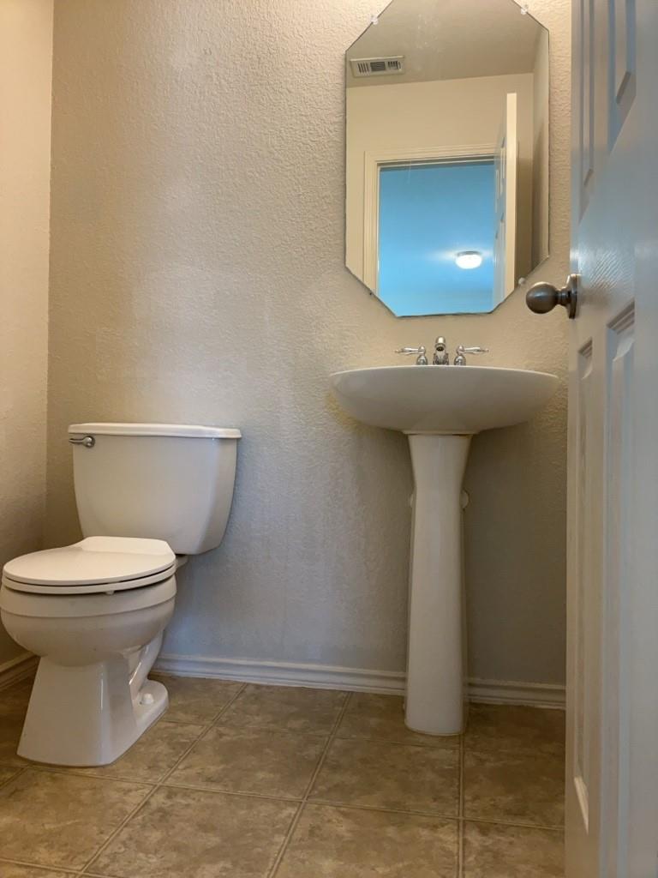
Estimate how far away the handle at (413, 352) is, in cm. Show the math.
Edges: (397, 353), (426, 351)
True span ≈ 7.9 cm
Span in the image = √((426 - 397)² + (353 - 351)²) = 29 px
Focal length ≈ 680 px
Distance from the camera = focal length · true span / span in the image = 680 · 7.9 / 29 = 185.2 cm
